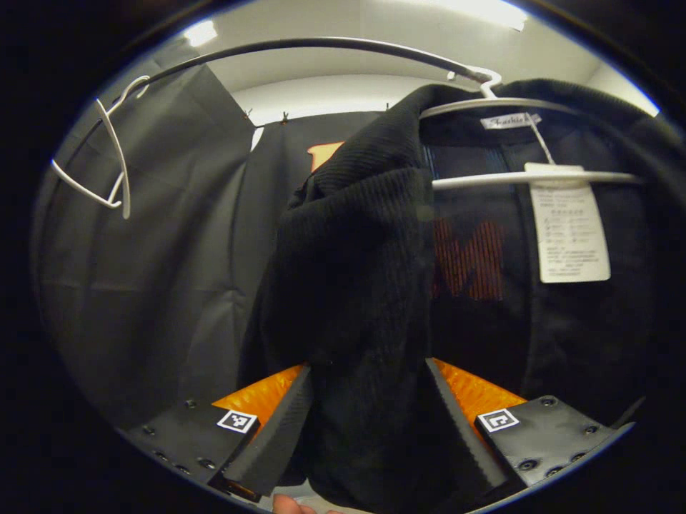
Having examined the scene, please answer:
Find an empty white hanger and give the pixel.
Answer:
[107,164]

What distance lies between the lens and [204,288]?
74.6 centimetres

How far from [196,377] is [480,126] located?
1.032 m

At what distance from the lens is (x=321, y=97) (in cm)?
123.9

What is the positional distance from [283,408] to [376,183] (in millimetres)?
134

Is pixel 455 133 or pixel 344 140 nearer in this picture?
pixel 455 133

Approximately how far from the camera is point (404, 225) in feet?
0.350

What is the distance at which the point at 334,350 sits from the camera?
0.118m

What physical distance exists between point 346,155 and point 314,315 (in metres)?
0.110

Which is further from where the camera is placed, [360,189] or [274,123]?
[274,123]

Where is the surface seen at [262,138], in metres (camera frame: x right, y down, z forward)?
(-0.448, -0.706, 1.012)

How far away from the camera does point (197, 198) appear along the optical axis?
715 mm

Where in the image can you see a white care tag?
[568,228]

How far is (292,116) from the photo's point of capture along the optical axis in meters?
1.076

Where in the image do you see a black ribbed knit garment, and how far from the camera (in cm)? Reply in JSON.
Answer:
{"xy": [357, 271], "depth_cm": 11.6}

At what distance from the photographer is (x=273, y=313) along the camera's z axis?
5.31 inches

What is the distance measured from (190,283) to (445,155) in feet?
2.834

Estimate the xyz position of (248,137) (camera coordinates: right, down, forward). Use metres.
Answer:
(-0.518, -0.704, 0.973)

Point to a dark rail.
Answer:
[314,44]

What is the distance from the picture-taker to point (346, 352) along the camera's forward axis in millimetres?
114

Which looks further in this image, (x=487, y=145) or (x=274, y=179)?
(x=274, y=179)
